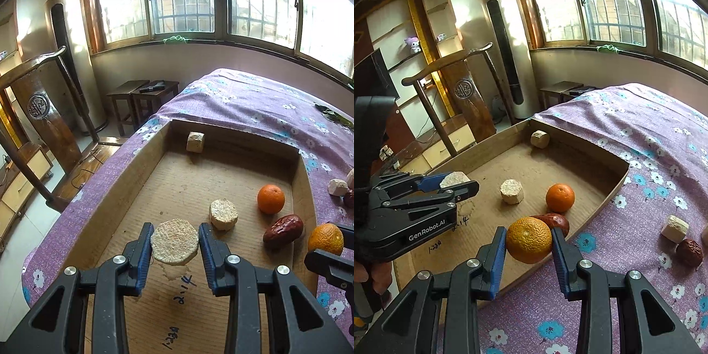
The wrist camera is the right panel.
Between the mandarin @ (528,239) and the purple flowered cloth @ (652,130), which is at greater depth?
The purple flowered cloth, by depth.
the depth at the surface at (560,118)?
35.0 centimeters, roughly.
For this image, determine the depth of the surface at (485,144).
28.0 centimeters from the camera.
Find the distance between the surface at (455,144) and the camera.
Its depth is about 158.4 centimeters.
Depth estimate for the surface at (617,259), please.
Looks like 14.6 centimeters.
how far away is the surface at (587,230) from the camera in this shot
It's about 17.9 centimeters away.
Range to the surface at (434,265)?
About 16.2 centimeters.
